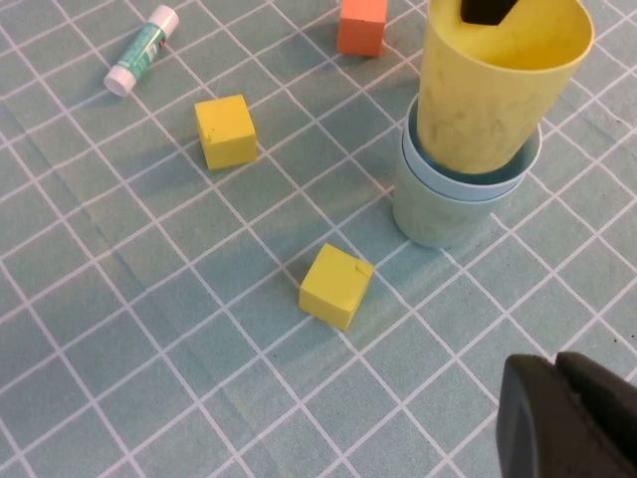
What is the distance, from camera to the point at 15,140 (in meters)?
0.445

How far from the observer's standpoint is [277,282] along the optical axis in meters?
0.407

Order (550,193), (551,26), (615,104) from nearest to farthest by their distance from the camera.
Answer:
(551,26)
(550,193)
(615,104)

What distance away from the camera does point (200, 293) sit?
0.401 m

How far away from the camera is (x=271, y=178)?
1.452ft

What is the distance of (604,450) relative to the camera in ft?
0.269

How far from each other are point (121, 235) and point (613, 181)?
36.0cm

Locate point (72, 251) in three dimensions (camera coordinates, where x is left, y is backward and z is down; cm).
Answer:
(16.7, -41.0, 0.4)

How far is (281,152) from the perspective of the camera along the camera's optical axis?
1.485ft

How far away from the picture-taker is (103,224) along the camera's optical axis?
41.9cm

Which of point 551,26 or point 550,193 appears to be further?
point 550,193

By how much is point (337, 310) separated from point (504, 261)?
0.435 ft

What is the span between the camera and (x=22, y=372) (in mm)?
373

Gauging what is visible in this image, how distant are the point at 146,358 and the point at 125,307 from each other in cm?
3.8

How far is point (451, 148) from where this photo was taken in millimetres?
319

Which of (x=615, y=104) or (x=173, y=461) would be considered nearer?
(x=173, y=461)

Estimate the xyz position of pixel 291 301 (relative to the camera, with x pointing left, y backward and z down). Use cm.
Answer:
(2.0, -40.2, 3.7)

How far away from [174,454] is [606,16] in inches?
19.63

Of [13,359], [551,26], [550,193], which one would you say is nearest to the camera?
[551,26]

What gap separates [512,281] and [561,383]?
330 millimetres

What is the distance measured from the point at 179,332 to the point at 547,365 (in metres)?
0.313

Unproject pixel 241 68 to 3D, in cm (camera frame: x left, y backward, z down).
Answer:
(6.4, -48.6, -14.2)

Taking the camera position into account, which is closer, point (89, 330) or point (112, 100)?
point (89, 330)
